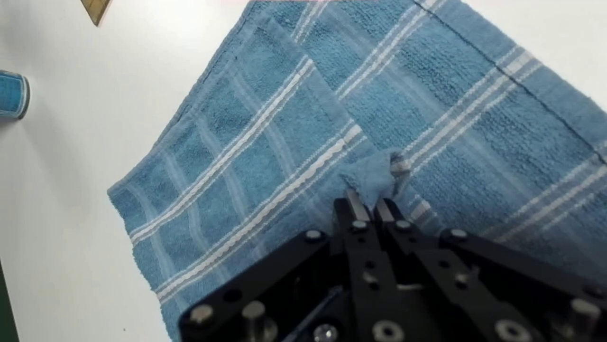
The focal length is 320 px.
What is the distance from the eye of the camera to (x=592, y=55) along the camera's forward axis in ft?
0.47

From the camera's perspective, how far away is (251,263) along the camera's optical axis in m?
0.23

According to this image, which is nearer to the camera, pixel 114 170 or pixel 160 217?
pixel 160 217

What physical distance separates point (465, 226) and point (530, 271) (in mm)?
67

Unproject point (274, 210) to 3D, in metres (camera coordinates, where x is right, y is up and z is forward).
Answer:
(-0.016, -0.027, 0.221)

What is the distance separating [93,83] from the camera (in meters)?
0.37

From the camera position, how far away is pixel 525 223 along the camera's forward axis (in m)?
0.15

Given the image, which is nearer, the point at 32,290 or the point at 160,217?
the point at 160,217

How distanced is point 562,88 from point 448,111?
4.7cm

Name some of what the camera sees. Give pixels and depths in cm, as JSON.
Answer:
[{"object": "white tabletop", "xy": [71, 204], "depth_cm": 39.1}]

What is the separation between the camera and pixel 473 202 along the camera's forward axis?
0.16m

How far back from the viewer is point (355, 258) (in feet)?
0.33

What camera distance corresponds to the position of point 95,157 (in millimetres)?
364

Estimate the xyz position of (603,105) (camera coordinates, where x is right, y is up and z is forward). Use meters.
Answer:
(0.132, 0.028, 0.141)

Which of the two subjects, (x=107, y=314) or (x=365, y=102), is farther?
(x=107, y=314)

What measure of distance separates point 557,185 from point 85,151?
433 mm

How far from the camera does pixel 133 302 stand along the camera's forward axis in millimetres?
320

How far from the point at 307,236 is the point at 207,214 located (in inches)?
6.05
